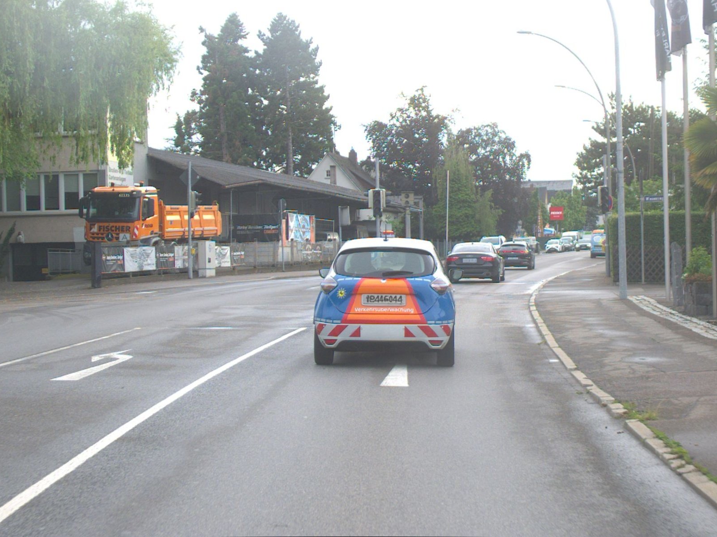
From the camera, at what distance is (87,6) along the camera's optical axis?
156 ft

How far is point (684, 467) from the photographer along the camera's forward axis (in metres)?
10.0

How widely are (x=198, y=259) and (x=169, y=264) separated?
1.42 m

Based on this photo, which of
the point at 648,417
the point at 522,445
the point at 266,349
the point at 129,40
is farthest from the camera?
the point at 129,40

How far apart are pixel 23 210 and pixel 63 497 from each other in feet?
187

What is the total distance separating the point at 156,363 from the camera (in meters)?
17.9

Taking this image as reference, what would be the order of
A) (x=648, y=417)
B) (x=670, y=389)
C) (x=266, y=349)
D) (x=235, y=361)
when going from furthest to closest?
(x=266, y=349) → (x=235, y=361) → (x=670, y=389) → (x=648, y=417)

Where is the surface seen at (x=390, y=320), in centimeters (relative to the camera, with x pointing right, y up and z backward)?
(37, -59, -1750)

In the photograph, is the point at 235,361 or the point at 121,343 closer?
the point at 235,361

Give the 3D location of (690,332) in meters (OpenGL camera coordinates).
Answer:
(4.84, -0.92, -22.42)

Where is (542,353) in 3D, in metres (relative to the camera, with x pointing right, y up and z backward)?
(2.38, -1.09, -19.86)

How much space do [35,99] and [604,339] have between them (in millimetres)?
29216

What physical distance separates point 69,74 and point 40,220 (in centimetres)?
1637

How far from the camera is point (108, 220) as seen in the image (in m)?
56.1

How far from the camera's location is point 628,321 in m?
25.4

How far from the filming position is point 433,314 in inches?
693

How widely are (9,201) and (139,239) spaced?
15.4m

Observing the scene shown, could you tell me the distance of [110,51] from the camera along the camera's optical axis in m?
47.8

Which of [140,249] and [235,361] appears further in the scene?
[140,249]

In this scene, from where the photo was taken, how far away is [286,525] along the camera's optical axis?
26.3 feet

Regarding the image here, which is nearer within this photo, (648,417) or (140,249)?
(648,417)

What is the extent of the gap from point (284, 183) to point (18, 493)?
69.0 m

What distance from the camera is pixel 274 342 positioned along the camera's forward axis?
21422mm
